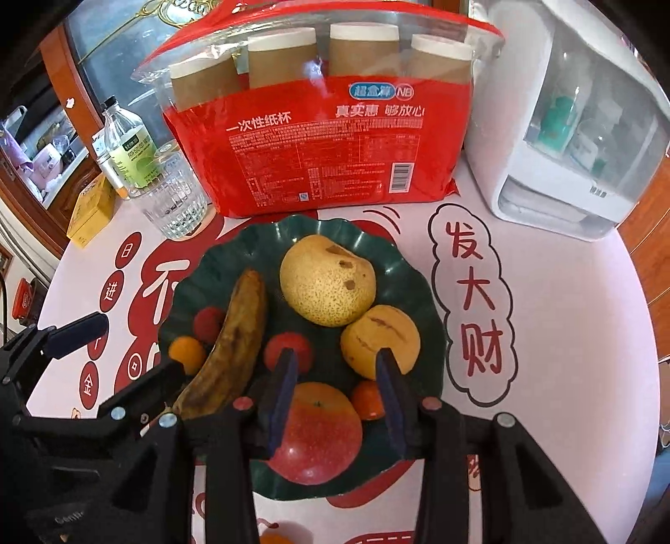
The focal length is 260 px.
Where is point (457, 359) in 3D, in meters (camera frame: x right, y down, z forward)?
(0.102, 0.060, 0.193)

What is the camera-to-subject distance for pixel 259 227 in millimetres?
236

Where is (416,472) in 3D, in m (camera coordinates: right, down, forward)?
(0.063, 0.143, 0.154)

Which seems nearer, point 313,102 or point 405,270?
point 313,102

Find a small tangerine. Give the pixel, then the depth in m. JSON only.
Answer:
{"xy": [369, 400], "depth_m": 0.160}

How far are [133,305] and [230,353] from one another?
0.185 m

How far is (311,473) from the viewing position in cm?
11.7

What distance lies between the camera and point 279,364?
10.3 cm

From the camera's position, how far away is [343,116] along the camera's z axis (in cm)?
16.9

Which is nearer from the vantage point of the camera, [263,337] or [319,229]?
[263,337]

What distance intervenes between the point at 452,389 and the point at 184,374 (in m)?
0.191

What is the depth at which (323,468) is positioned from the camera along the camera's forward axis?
118mm

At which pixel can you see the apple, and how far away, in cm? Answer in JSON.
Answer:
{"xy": [316, 435], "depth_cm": 11.9}

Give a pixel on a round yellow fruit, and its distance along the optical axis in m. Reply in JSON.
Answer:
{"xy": [379, 339], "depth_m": 0.151}

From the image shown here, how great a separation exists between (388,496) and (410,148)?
294 mm

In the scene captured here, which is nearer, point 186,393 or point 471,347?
point 186,393

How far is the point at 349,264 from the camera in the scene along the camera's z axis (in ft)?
0.537

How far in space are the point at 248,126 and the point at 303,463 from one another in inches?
9.41

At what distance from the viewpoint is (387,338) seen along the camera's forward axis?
0.494 feet

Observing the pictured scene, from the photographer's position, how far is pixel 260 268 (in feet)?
0.750
